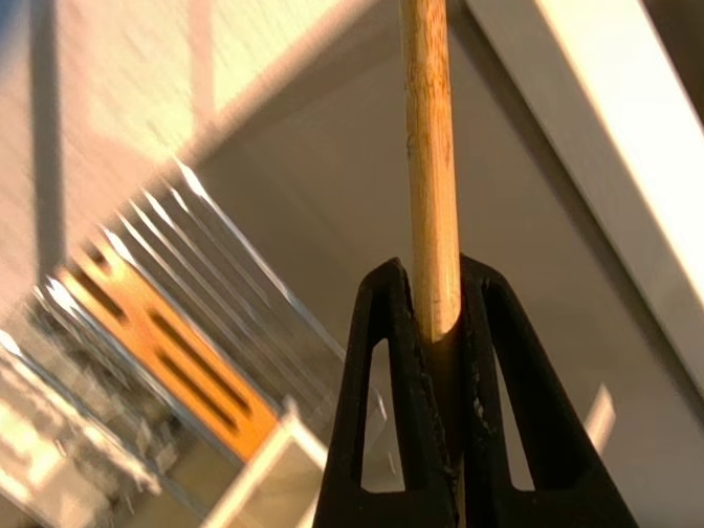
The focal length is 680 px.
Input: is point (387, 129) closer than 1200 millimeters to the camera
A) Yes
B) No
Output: A
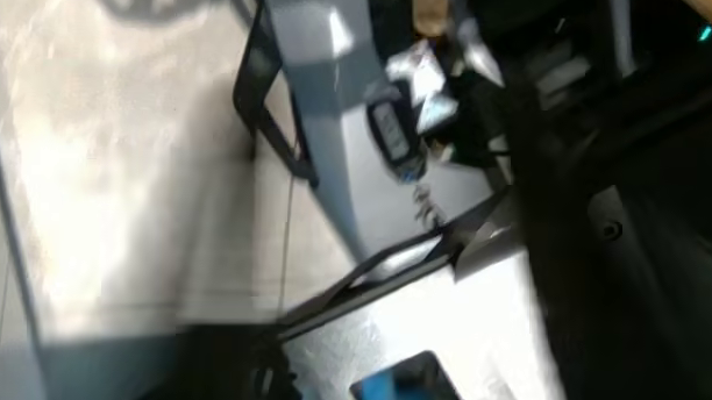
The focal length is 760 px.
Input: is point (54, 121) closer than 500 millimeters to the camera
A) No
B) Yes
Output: A
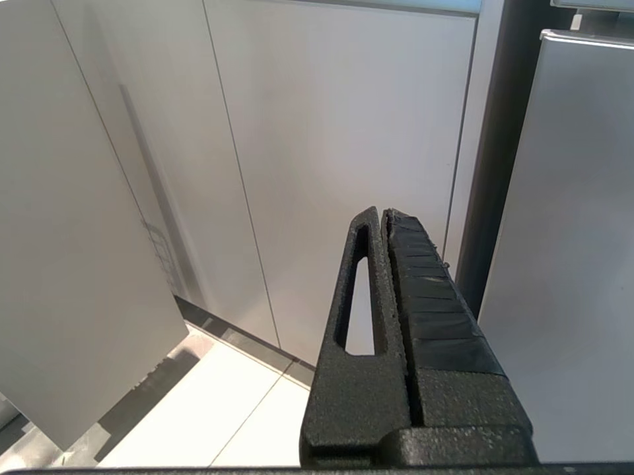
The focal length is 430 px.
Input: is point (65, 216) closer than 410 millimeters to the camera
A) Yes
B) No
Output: B
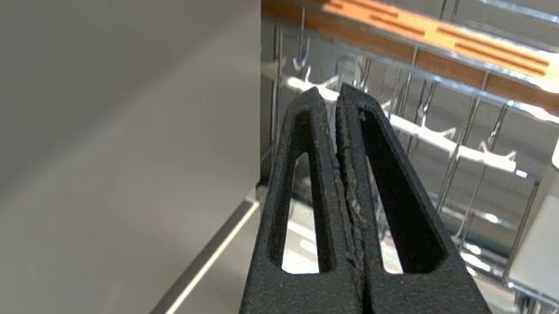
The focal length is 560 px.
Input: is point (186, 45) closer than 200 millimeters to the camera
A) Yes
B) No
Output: B
